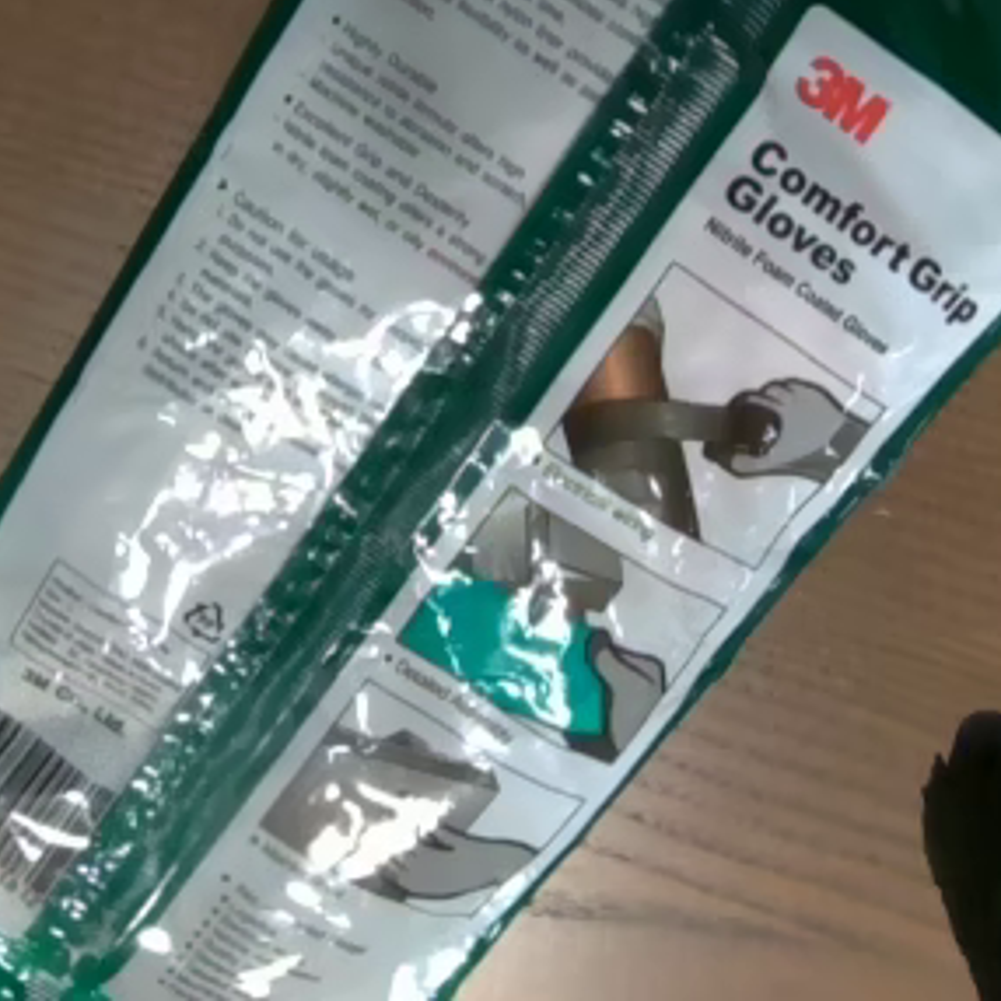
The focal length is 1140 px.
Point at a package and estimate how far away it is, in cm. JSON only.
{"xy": [761, 26], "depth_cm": 17.9}
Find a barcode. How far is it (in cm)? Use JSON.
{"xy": [43, 803], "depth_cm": 22.4}
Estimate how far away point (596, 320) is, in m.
0.189
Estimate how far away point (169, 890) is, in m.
0.225
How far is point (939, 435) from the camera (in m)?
0.210
